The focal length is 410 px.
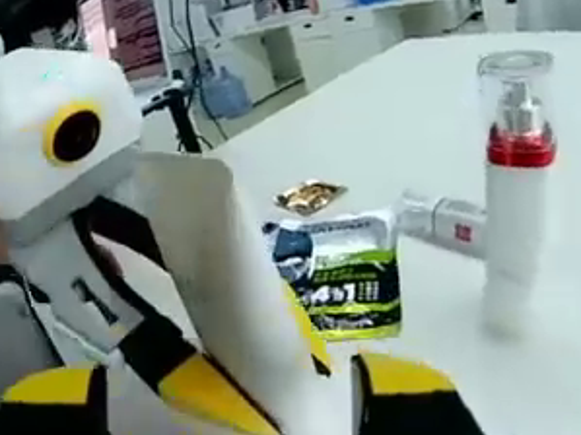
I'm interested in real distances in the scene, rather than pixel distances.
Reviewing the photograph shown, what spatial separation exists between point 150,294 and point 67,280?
9.64 inches

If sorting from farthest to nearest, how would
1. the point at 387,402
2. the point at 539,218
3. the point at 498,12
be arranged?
1. the point at 498,12
2. the point at 539,218
3. the point at 387,402

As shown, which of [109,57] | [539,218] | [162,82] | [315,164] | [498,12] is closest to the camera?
[539,218]

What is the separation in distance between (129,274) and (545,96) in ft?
1.360

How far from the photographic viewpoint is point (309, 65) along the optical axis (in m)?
2.937

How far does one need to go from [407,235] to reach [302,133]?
35.6cm

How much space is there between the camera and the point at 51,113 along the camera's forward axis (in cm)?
11.9

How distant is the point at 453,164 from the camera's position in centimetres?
43.5

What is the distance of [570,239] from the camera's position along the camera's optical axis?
27.6cm

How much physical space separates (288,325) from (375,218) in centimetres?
27.6

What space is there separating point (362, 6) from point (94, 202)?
2818 mm

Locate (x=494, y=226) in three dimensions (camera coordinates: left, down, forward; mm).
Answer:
(-111, 7, 202)

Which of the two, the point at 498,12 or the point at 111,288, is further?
the point at 498,12

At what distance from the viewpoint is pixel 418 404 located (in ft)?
0.272

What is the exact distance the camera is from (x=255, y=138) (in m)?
0.700

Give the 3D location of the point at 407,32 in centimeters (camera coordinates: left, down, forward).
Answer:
(-93.6, -138.5, 281.4)

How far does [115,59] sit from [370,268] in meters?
0.676

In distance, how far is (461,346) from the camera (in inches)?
9.34

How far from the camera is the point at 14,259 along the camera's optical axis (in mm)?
142

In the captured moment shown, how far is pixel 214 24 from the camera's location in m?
3.661

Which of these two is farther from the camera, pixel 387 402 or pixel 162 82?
pixel 162 82

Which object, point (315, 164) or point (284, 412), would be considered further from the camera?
point (315, 164)

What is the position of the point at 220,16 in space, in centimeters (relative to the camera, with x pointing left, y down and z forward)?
(63.4, -193.8, 355.7)
